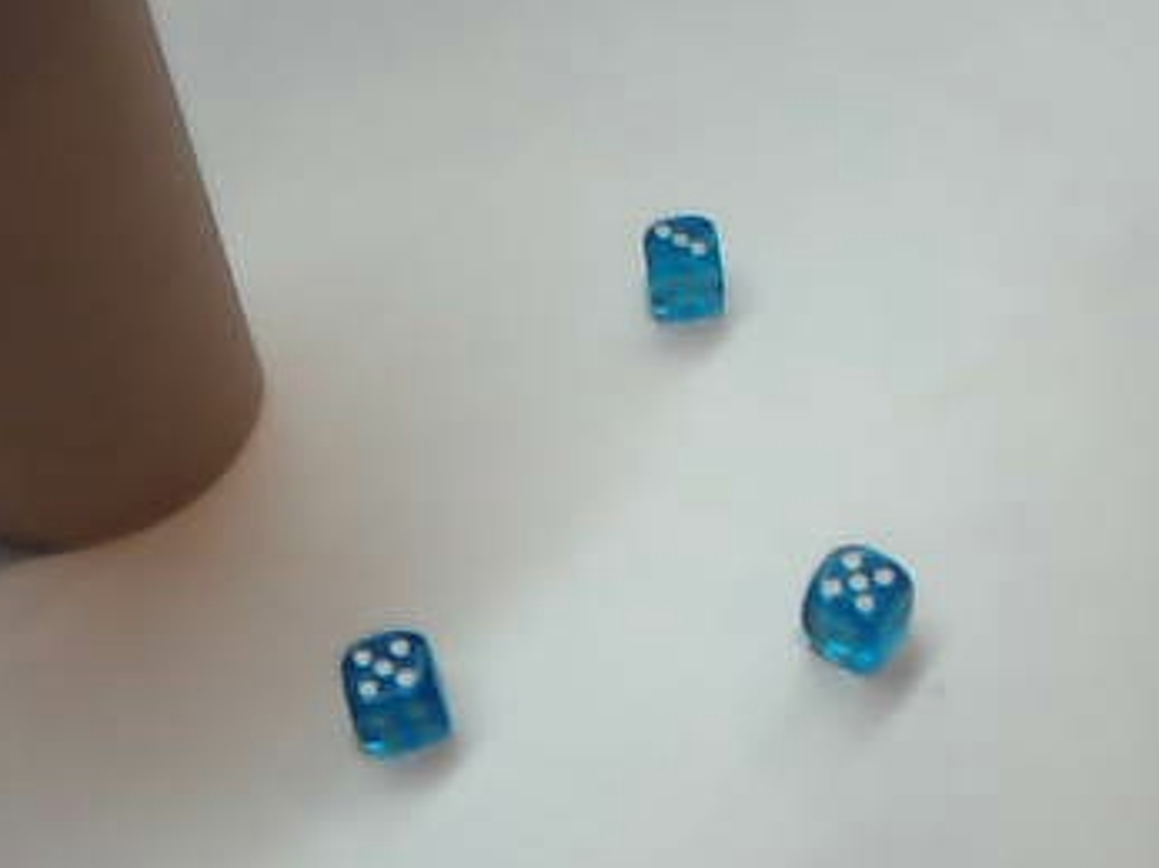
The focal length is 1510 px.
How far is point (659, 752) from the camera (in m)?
0.198
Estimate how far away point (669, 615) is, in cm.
21.0
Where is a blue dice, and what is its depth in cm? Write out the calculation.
Location: (860, 599)
Edge pixels: (832, 658), (885, 554)
Size in pixels = sqrt((885 - 832)**2 + (658 - 554)**2) = 117 px
Actual size ~ 1.5 cm
Distance = focal length * actual size / size in pixels = 1510 * 1.5 / 117 = 19.4 cm
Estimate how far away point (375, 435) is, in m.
0.233
